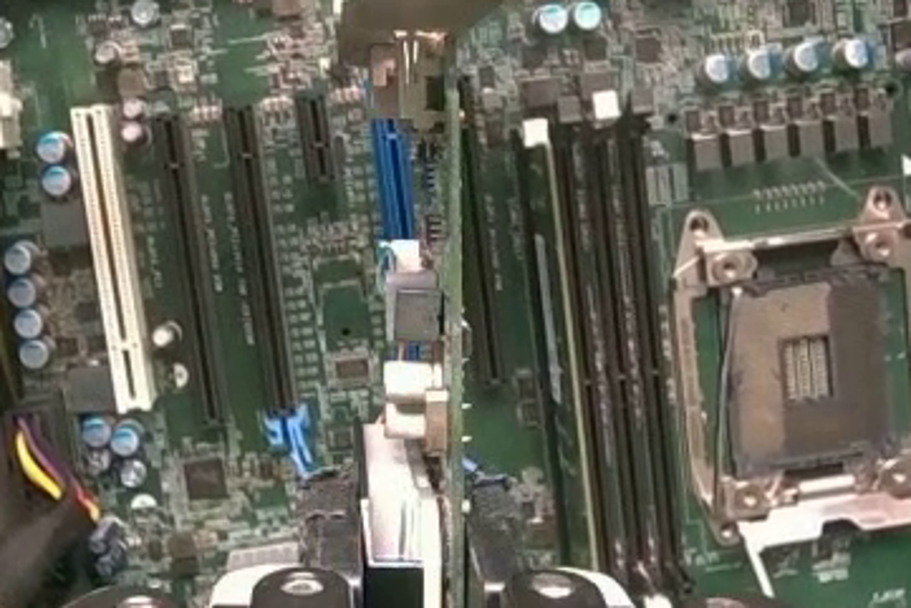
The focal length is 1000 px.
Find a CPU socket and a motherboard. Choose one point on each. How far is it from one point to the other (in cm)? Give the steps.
CPU socket: pixel (798, 329), depth ~ 29.4 cm
Motherboard: pixel (748, 367), depth ~ 29.5 cm
Difference across the image ~ 1.9 cm
Depth difference = 29.5 - 29.4 = 0.1 cm
Distance = sqrt(difference across the image**2 + depth difference**2) = sqrt(1.9**2 + 0.1**2) = 1.9 cm
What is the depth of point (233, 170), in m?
0.28
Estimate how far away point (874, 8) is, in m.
0.29
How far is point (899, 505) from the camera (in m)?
0.29
